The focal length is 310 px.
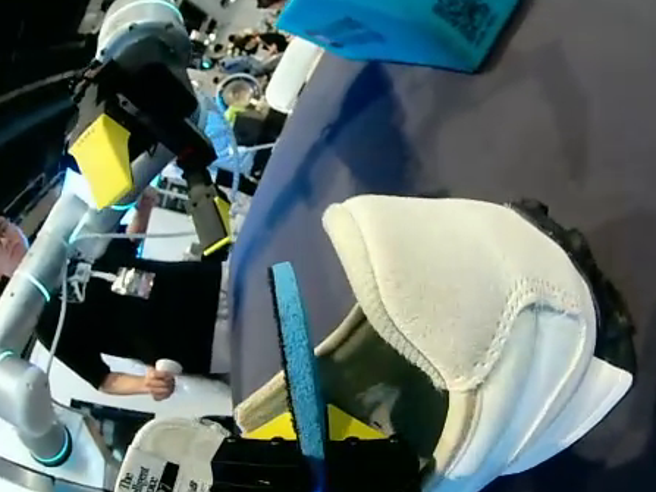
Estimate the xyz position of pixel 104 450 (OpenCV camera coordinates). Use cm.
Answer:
(-53.1, 45.6, 46.3)

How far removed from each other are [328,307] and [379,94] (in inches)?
10.05

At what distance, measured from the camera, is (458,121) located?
210 millimetres

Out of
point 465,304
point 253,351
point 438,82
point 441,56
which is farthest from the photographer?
point 253,351

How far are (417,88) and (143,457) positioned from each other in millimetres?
351

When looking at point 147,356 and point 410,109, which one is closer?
point 410,109

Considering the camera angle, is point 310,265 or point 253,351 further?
point 253,351

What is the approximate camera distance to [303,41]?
126.7 centimetres

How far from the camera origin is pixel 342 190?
354mm

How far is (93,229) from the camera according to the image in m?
0.548

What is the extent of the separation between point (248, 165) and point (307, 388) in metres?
3.276

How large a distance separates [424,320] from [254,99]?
3.211 metres

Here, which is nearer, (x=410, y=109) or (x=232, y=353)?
(x=410, y=109)

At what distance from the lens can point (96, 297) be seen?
0.731 meters

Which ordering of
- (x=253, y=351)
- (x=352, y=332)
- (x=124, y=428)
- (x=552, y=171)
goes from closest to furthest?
(x=352, y=332) < (x=552, y=171) < (x=253, y=351) < (x=124, y=428)

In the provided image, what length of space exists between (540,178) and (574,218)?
0.106ft

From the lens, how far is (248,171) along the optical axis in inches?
126.59

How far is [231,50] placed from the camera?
3606 mm

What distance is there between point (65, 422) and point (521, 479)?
2.797ft

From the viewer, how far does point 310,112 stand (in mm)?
578

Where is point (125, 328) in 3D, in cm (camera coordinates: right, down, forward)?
(-60.7, 22.5, 75.6)

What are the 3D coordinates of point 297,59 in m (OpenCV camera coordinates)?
(-0.137, -0.910, 1.295)

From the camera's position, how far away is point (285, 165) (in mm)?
632
